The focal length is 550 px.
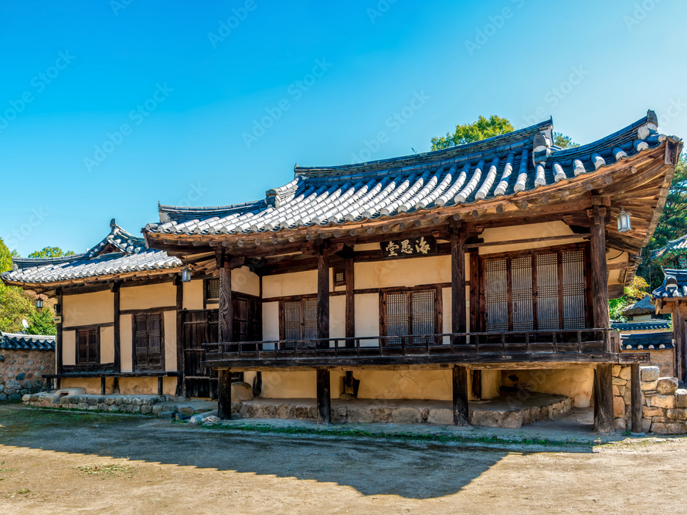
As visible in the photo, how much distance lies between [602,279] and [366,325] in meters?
5.32

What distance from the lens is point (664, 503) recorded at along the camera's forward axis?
6245 millimetres

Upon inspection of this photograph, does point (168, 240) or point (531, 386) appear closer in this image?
point (168, 240)

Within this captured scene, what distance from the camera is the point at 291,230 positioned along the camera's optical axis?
11588 millimetres

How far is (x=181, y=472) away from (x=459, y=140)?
31536 millimetres

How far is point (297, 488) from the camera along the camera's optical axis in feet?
23.7

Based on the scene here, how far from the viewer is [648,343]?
18.6 m

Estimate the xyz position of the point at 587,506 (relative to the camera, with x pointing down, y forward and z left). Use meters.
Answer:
(2.77, 6.16, -2.71)

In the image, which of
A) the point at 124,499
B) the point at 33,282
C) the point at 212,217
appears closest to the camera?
the point at 124,499

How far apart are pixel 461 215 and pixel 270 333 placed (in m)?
6.58

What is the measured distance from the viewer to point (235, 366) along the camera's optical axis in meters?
12.8

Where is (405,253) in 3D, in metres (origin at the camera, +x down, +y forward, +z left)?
(-0.09, 12.91, -1.44)

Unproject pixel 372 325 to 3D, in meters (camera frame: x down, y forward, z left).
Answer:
(1.62, 13.13, -0.70)

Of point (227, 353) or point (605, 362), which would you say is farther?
point (227, 353)

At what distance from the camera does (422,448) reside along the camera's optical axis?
31.5 ft

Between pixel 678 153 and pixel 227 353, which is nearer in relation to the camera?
pixel 678 153

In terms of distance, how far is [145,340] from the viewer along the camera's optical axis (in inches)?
715

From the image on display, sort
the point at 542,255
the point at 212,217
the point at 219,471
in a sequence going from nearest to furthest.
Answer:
the point at 219,471
the point at 542,255
the point at 212,217

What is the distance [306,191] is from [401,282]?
4.56m

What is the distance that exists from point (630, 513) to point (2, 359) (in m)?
21.6

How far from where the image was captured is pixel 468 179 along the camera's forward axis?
13068 millimetres

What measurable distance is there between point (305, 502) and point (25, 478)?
4539 millimetres

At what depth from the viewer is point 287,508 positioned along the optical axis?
20.9 feet
